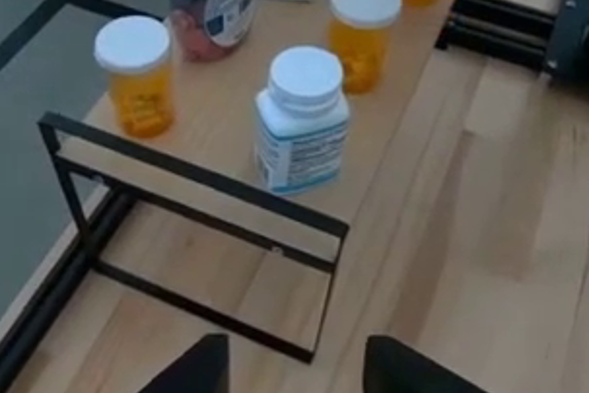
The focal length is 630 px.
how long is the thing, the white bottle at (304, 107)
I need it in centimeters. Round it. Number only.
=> 9
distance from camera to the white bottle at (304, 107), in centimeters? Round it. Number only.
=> 34
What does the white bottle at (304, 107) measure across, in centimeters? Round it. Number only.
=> 5
